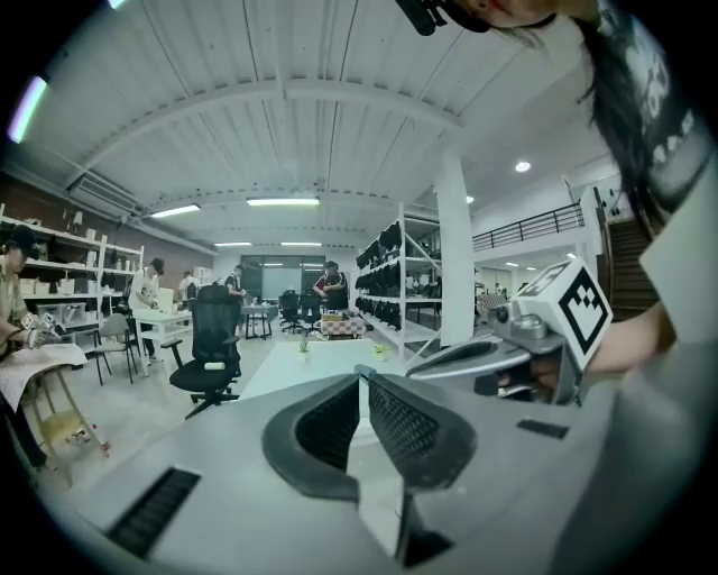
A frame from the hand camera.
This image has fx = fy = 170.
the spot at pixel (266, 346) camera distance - 3.093 m.
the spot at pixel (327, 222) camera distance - 4.320 m.
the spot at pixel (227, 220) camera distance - 3.595 m.
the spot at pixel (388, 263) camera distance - 1.929 m.
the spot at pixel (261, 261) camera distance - 4.950 m.
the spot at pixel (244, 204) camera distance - 2.984 m.
